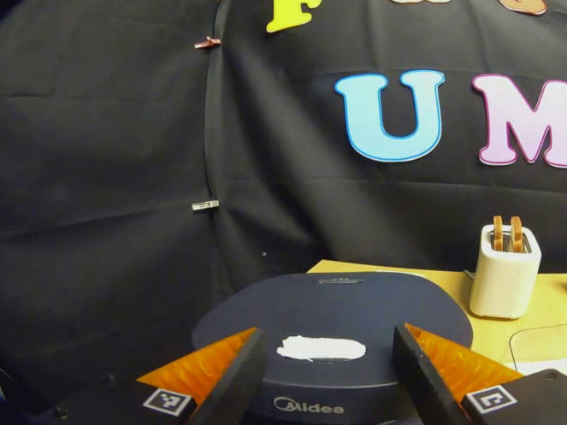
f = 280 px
Prompt: Please report the distance between the lens and the point at 463,191.
Response: 62.7 centimetres

Prompt: What margin of depth does the point at 262,17 have over the point at 421,26?
Response: 24.9 centimetres

Prompt: Estimate the extra distance from the camera to the point at 268,202 compared with the point at 421,242.
Response: 20.0 centimetres

Prompt: Need to know the nearer one: the point at 393,73 or the point at 178,354.
Response: the point at 393,73

